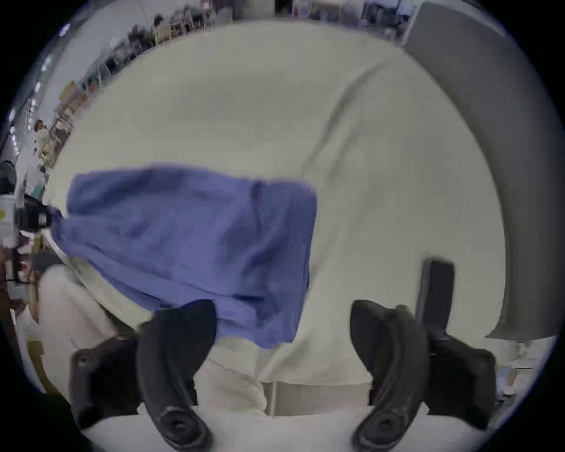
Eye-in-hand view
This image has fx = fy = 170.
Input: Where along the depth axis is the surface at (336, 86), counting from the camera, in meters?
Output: 0.233m
